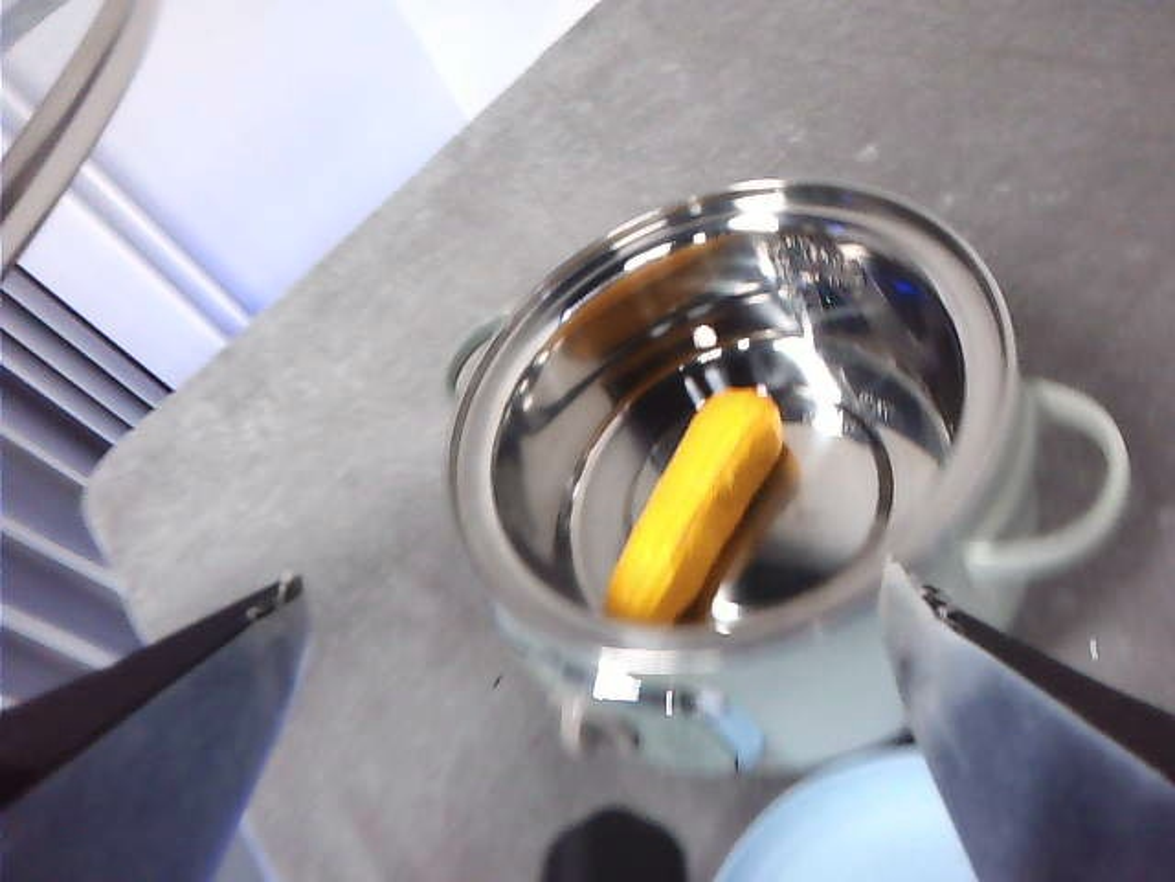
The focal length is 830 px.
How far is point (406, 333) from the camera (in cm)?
68.1
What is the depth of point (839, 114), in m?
0.62
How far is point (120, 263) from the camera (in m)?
1.29
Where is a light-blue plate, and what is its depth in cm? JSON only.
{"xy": [827, 829], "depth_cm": 34.1}
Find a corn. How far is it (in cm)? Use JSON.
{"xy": [698, 506], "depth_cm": 36.8}
